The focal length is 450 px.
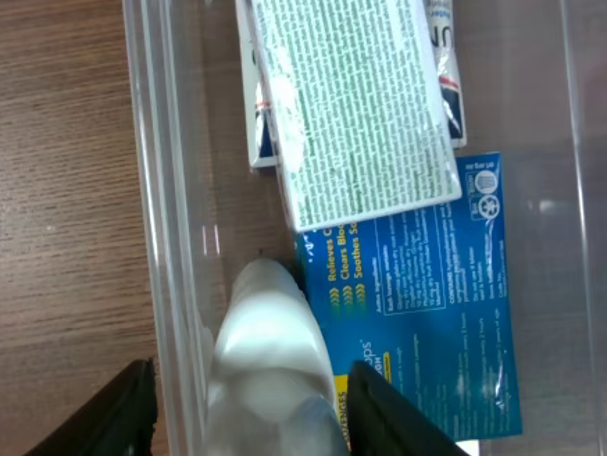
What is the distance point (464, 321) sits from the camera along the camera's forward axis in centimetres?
17.8

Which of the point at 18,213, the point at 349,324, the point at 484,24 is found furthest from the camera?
the point at 484,24

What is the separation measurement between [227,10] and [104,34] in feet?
0.186

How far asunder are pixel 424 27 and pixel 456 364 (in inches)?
4.77

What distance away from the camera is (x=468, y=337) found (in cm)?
17.9

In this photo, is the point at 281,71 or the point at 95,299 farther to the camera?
the point at 95,299

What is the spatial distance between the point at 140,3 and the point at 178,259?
11.8cm

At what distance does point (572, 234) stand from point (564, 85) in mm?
69

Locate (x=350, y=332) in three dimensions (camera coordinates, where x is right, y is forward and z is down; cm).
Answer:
(1.7, 17.1, 3.9)

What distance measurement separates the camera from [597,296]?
22.3cm

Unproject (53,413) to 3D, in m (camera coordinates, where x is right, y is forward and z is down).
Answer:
(-0.114, 0.194, 0.085)

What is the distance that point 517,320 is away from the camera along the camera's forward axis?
21.8 centimetres

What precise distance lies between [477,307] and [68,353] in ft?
0.574

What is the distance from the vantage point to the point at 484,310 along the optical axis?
179 millimetres

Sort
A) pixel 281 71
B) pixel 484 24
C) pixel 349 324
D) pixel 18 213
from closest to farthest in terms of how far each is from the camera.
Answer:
pixel 281 71, pixel 349 324, pixel 18 213, pixel 484 24

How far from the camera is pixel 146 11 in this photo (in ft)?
0.646

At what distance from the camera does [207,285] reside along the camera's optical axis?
202 millimetres

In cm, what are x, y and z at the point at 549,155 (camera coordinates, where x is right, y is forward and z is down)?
(11.2, 21.9, -3.4)

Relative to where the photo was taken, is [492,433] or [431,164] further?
[492,433]

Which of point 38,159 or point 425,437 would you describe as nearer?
point 425,437

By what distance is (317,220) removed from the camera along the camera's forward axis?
135 mm

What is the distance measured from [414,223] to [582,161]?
10.3cm

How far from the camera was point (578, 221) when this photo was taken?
221 millimetres
